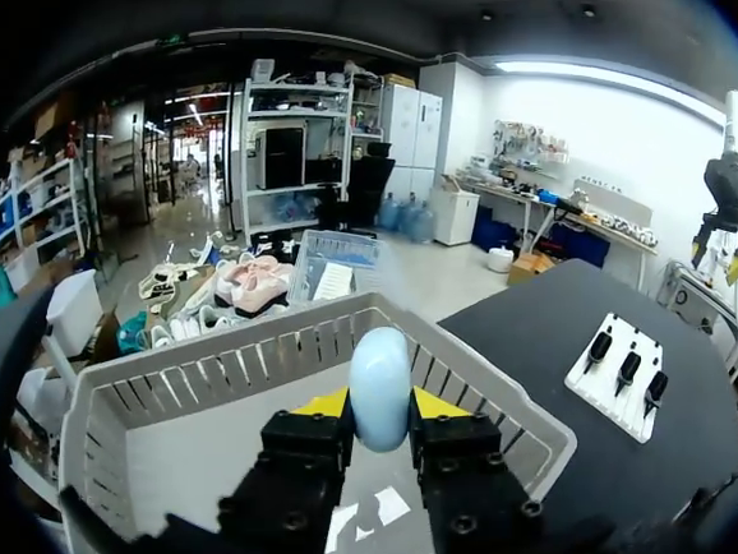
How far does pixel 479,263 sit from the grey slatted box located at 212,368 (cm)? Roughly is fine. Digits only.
270
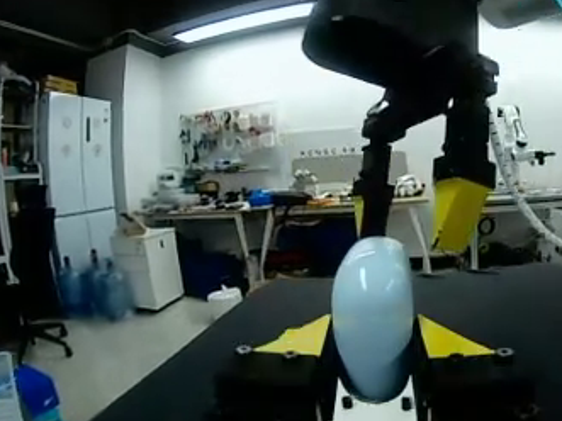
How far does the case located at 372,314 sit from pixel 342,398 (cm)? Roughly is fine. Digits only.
29
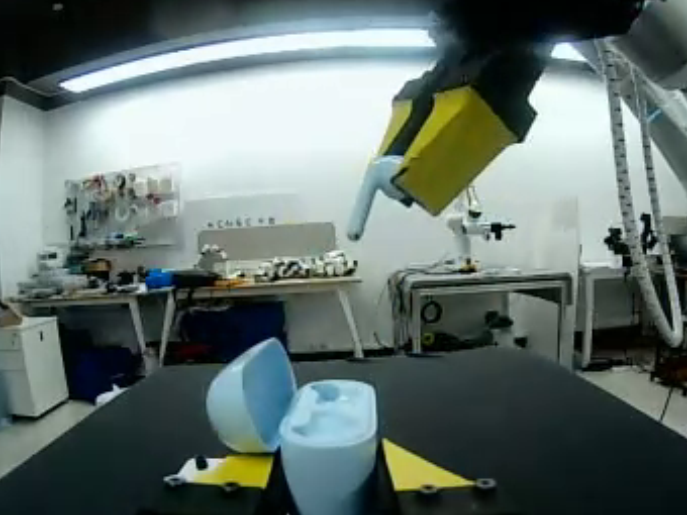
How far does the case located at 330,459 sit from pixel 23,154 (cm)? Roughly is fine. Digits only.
411
